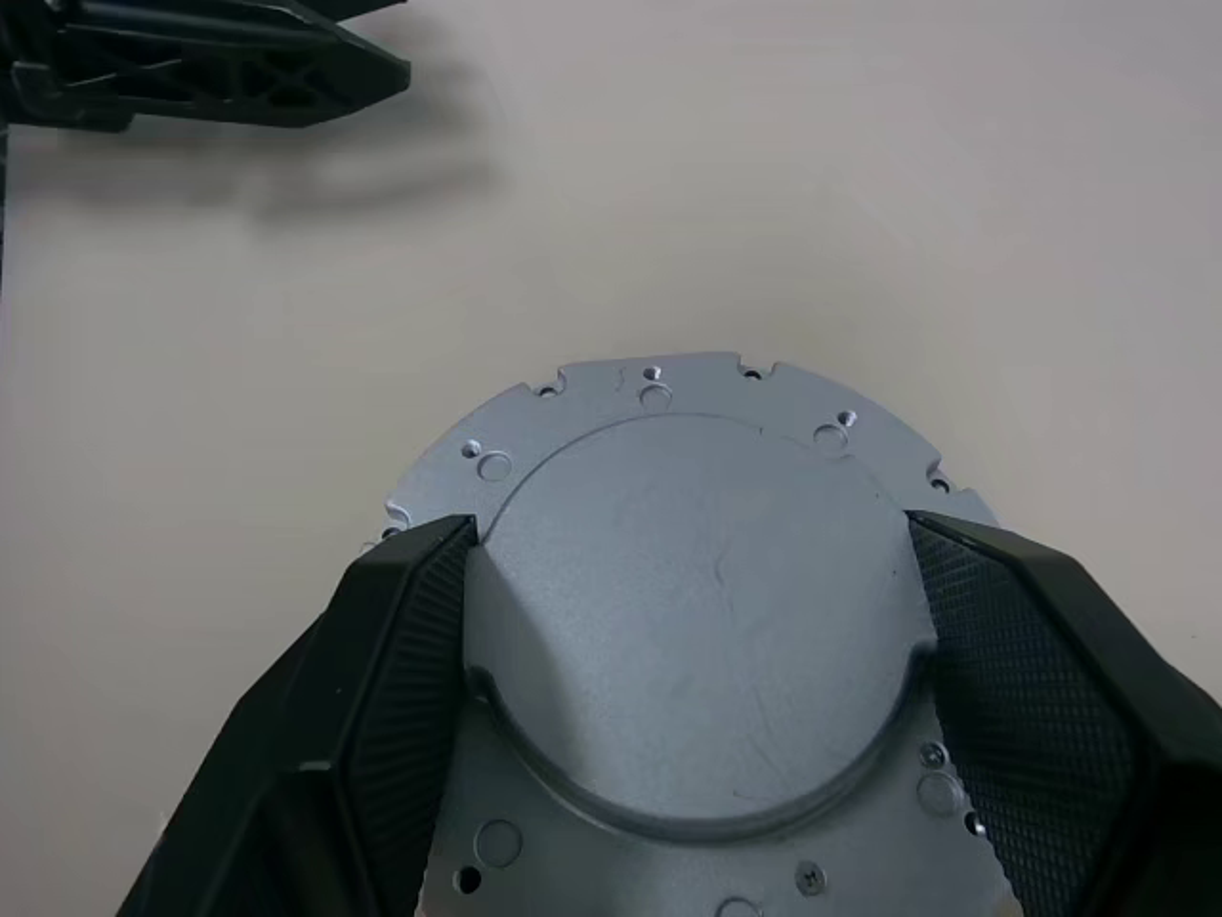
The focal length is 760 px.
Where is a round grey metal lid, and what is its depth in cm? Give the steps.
Location: (697, 616)
Edges: (428, 452), (902, 696)
Apparent size = √((902 - 428)² + (696 - 452)²) = 533 px
True size ≈ 6.8 cm
Depth = focal length · true size / apparent size = 760 · 6.8 / 533 = 9.7 cm
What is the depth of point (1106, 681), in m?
0.061
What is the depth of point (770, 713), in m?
0.083
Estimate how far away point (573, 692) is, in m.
0.086
